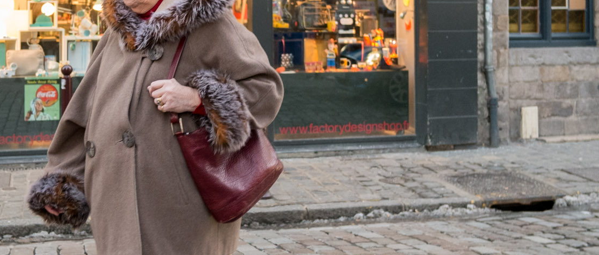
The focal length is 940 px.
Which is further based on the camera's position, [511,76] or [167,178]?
[511,76]

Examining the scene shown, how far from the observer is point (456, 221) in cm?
747

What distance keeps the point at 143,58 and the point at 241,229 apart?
425cm

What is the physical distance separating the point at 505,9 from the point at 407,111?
1.76m

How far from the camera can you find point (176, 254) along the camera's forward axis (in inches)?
114

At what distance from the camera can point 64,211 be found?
10.2 feet

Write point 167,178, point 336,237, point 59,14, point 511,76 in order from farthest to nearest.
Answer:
point 511,76, point 59,14, point 336,237, point 167,178

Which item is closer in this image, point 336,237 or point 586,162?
point 336,237

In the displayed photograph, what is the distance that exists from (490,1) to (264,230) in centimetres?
516

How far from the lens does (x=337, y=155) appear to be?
1037 centimetres

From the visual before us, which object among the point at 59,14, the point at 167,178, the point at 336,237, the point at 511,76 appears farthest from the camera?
the point at 511,76

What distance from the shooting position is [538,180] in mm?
8875

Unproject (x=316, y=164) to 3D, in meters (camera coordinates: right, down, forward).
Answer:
(0.17, 0.37, 9.70)

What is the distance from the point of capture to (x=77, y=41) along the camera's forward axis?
32.0 ft

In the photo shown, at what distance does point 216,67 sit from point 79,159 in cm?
59

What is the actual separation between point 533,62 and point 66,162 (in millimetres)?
9191

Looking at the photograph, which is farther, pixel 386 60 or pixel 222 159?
pixel 386 60

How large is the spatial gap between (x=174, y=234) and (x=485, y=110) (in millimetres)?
8590

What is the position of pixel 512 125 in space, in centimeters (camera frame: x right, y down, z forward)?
(251, -2, 1147)

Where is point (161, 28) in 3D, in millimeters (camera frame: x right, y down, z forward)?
(-427, -304, 2894)

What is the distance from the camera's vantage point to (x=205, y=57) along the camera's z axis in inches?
117

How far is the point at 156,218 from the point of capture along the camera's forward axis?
114 inches

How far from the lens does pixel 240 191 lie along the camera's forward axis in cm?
291
